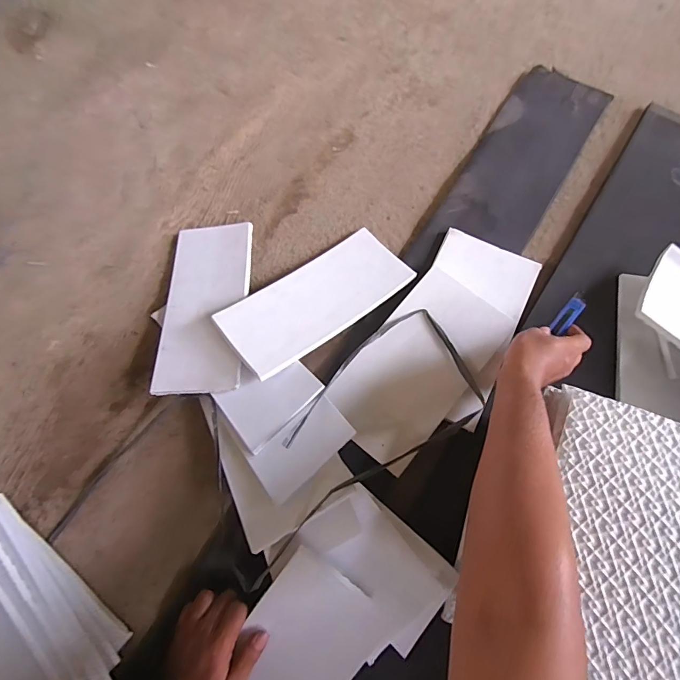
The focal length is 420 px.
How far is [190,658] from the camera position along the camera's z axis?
491 mm

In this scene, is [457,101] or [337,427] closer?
[337,427]

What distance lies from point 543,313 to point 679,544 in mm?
338

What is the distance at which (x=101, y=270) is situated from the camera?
699 mm

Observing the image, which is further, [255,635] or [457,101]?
[457,101]

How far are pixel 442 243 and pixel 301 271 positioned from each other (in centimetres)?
23.0

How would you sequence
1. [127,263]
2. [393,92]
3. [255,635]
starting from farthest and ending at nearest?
[393,92] > [127,263] > [255,635]

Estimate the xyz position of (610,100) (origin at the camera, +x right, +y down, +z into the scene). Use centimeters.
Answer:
(48.5, -42.8, 70.7)

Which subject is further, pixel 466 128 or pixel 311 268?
pixel 466 128

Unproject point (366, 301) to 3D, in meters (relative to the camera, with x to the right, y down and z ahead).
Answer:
(0.043, -0.059, 0.626)

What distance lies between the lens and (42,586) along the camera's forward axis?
1.768 ft

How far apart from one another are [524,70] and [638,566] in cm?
82.2

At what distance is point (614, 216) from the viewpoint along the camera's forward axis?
66.1 centimetres

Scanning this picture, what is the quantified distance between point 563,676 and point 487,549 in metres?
0.088

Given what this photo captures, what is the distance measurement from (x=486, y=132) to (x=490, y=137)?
1.7 centimetres

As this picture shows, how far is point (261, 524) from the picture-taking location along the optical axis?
0.513 m

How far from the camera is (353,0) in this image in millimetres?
833

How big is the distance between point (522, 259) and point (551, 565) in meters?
0.471

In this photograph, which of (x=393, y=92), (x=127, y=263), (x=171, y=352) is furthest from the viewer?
(x=393, y=92)

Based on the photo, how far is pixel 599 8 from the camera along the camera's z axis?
804 mm

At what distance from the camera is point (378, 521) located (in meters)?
0.532

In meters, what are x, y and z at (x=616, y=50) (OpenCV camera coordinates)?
(0.533, -0.555, 0.759)

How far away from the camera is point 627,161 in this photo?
691 millimetres
